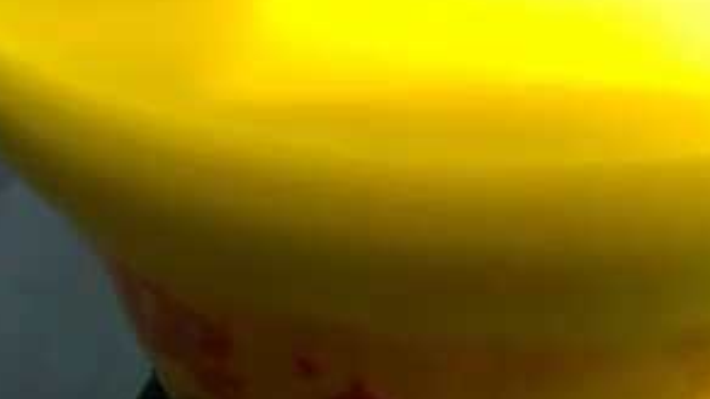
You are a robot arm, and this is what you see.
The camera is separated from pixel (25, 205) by 36 cm.
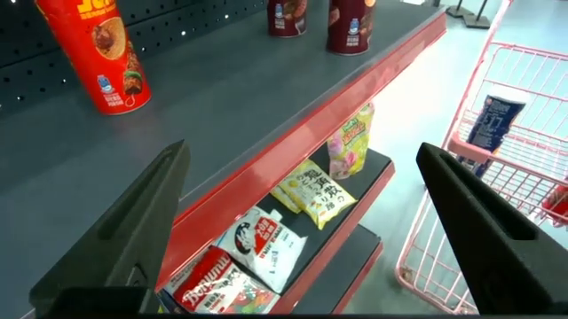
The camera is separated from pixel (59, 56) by 39 cm.
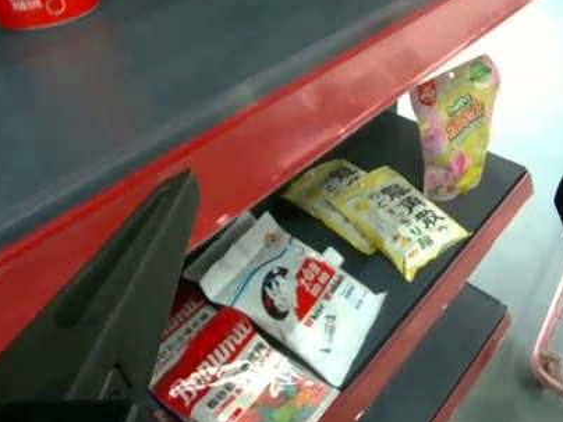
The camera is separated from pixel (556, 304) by 94 cm.
